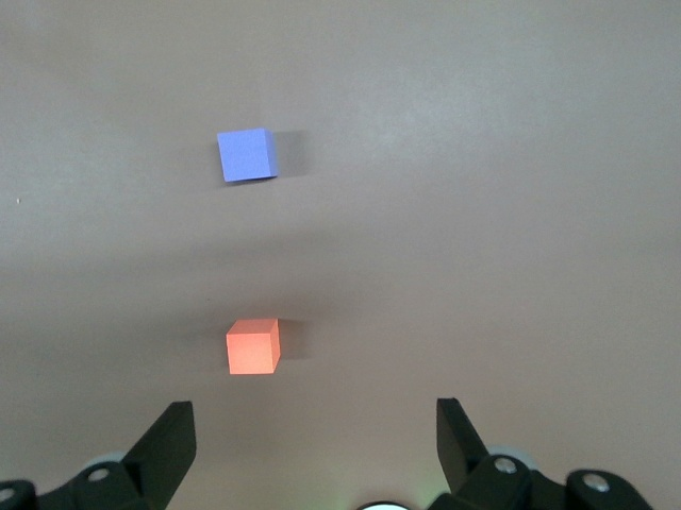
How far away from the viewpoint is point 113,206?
0.591m

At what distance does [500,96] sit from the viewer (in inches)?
21.69

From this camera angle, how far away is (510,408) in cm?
64.8

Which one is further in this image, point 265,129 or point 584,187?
point 584,187

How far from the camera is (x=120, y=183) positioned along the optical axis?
584 millimetres

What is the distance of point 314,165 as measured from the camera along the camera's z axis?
0.574 m

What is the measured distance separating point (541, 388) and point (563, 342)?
0.081 metres

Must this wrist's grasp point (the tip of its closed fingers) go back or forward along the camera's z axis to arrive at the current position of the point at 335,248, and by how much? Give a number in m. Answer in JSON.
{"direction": "forward", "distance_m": 0.435}

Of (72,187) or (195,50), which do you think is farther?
(72,187)

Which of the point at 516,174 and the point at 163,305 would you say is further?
the point at 163,305

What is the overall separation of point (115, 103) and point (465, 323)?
590mm

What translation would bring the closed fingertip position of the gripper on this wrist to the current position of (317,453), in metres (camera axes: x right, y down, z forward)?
(-0.031, 0.262, 0.507)

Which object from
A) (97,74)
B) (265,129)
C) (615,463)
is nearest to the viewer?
(265,129)

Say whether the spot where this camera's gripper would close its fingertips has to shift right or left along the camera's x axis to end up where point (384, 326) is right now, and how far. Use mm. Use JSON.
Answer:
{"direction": "right", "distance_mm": 73}

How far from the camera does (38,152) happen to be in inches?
22.69

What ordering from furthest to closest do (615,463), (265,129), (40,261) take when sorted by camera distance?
(615,463) → (40,261) → (265,129)

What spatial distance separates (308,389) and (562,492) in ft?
1.896

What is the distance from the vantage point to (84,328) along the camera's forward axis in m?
0.631

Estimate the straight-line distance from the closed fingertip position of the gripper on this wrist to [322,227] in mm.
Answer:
441

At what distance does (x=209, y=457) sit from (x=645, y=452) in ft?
2.329

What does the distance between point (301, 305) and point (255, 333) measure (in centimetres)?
8.2

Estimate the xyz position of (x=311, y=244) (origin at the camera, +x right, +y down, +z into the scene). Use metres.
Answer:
(-0.046, -0.017, 0.598)

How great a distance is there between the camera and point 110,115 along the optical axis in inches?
22.22

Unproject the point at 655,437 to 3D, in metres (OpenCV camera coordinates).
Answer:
(0.501, 0.290, 0.654)

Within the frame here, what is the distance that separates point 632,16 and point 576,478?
64.7 centimetres

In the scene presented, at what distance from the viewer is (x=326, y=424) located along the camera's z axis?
0.659 metres

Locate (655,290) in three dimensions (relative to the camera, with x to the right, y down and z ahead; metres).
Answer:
(0.463, 0.050, 0.603)
